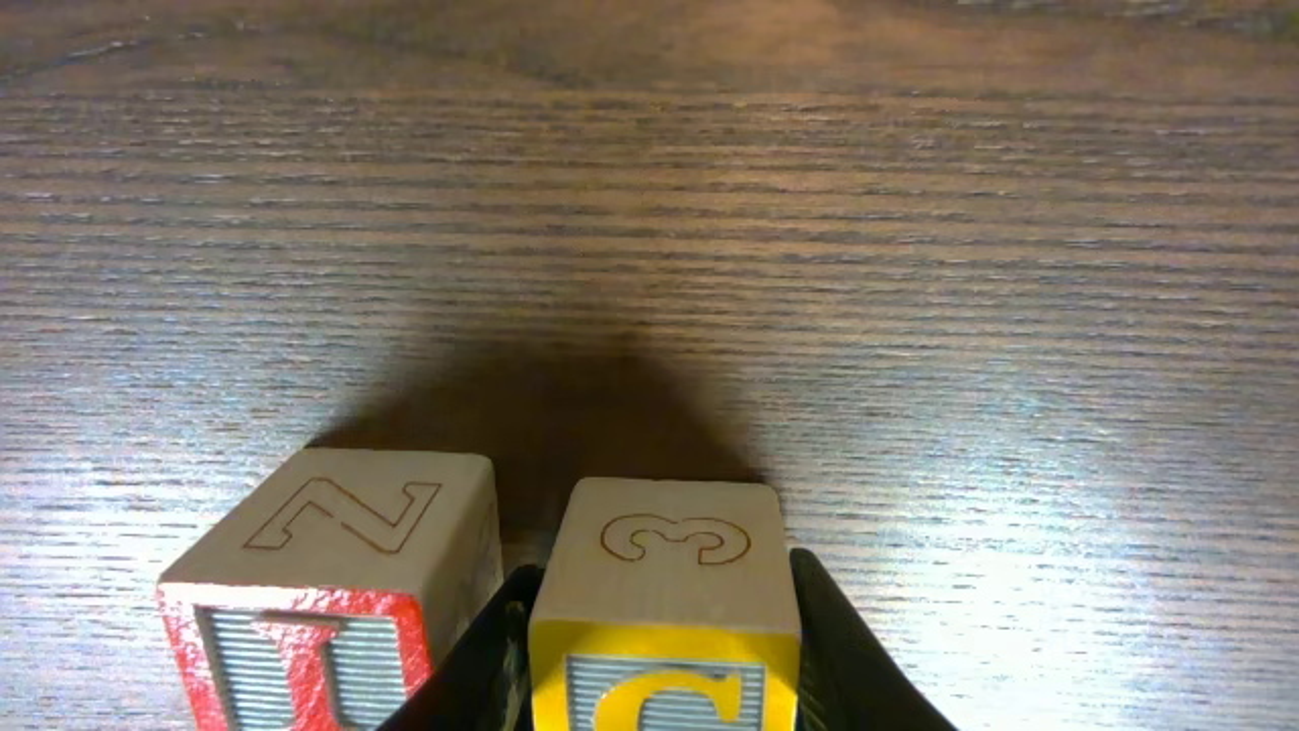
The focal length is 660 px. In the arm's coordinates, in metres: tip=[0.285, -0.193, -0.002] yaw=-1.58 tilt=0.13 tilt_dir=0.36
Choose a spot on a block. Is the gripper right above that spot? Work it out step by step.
Block: at (664, 612)
Spot straight below the gripper: (642, 600)
Gap right in the picture: about 0.003 m
Gap up in the picture: about 0.014 m
Picture right, in the arm's axes = (cos(yaw), sin(yaw)) = (cos(-1.58), sin(-1.58)) = (-0.009, -1.000)
Picture up, in the arm's axes = (-sin(yaw), cos(yaw)) = (1.000, -0.009)
Move = gap right * picture right + gap up * picture up = 0.003 * (-0.009, -1.000) + 0.014 * (1.000, -0.009) = (0.014, -0.003) m
Goal = tip + move = (0.285, -0.193) + (0.014, -0.003) = (0.299, -0.196) m
Distance to move = sqrt(0.014^2 + (-0.003)^2) = 0.014 m
Lined up (within 0.02 m)? 0.014 < 0.02, so yes
